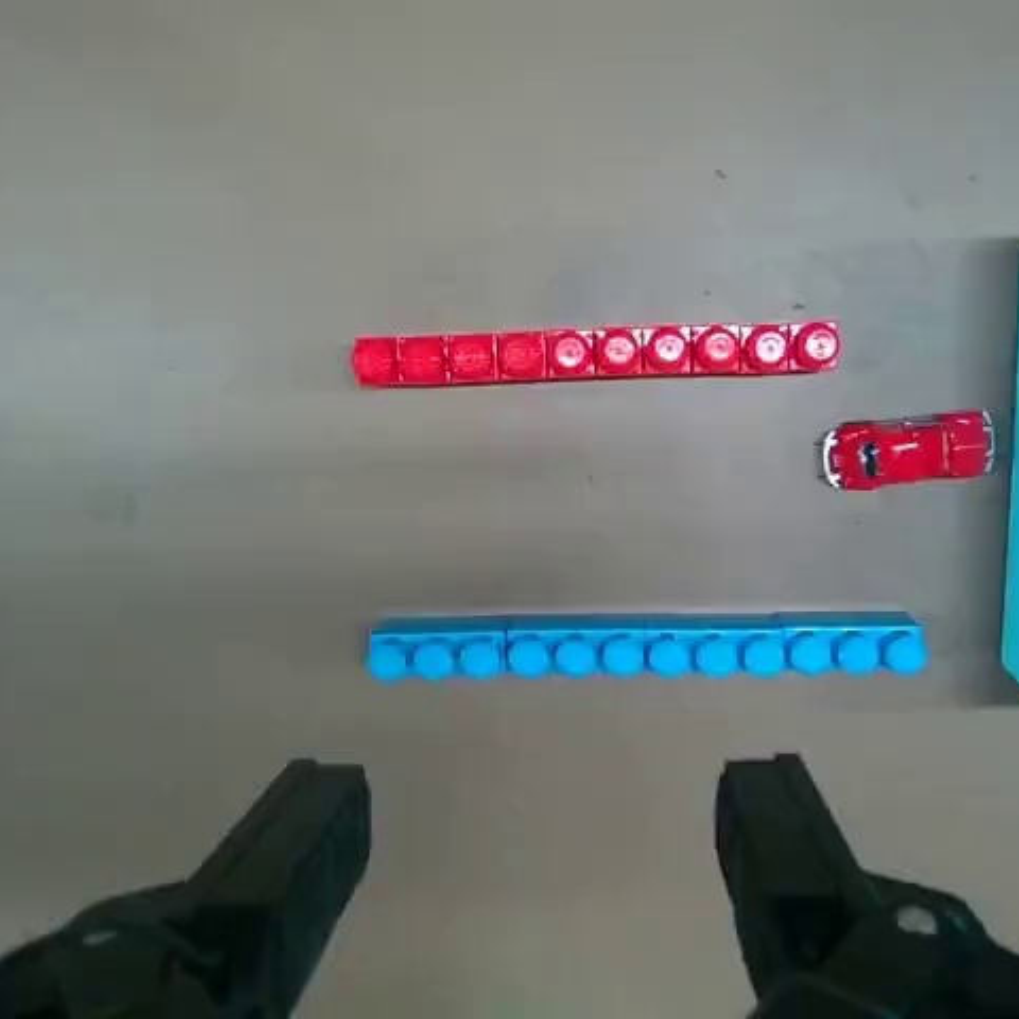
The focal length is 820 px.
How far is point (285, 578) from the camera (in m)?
0.595
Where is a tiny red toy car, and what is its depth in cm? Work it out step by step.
Location: (862, 455)
Opposite edges: (822, 459), (993, 442)
Span in pixels = sqrt((993 - 822)^2 + (459 - 442)^2) = 172 px
True span ≈ 11.0 cm
Distance = focal length * true span / span in pixels = 820 * 11.0 / 172 = 52.4 cm
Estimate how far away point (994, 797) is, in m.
0.614
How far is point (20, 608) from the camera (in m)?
0.603
